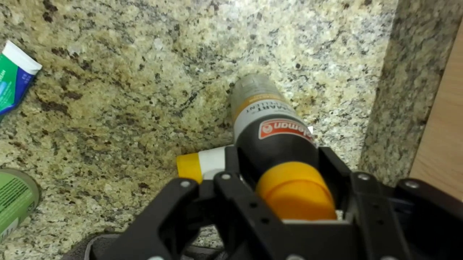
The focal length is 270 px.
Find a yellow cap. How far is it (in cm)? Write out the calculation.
Location: (188, 167)
Endpoints: (178, 171), (200, 167)
Size in the image = sqrt((200 - 178)^2 + (171 - 167)^2) = 22 px
True size: about 2.5 cm
Depth = focal length * true size / size in the image = 270 * 2.5 / 22 = 30.7 cm
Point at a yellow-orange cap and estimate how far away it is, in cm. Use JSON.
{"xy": [291, 188], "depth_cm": 11.8}
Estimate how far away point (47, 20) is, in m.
0.26
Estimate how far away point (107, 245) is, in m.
0.36
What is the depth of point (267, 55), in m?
0.28
